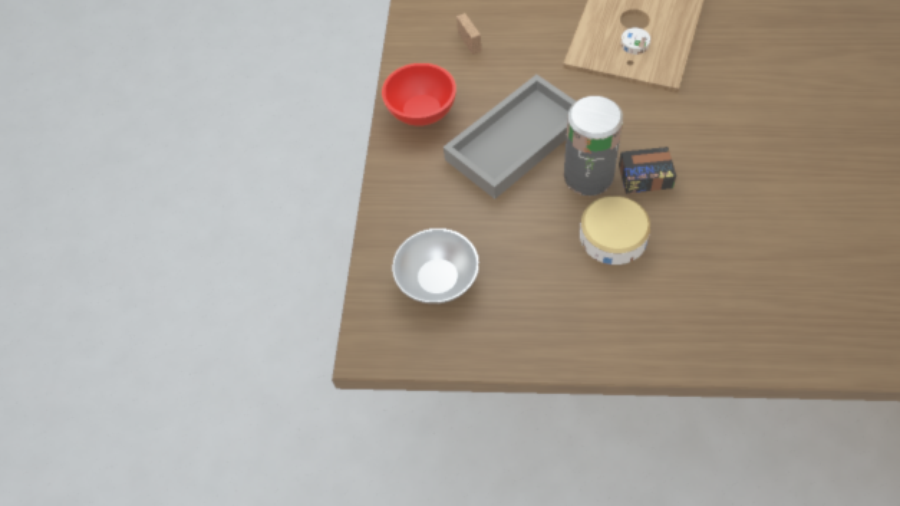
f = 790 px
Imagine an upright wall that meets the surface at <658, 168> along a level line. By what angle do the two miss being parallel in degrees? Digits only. 89
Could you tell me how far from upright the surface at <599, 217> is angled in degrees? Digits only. 90
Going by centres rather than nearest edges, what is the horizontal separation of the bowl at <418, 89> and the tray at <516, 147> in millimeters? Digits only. 142
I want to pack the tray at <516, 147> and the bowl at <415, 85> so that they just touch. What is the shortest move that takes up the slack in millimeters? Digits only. 36
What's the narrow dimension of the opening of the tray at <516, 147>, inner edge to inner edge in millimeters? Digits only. 78
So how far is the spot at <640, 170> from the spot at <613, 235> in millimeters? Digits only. 112
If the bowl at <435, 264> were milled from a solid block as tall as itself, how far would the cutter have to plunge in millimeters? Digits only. 27
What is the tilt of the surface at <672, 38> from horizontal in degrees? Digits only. 0
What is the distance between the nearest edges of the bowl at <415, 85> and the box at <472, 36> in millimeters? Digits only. 81
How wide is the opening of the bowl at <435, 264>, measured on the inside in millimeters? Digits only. 99
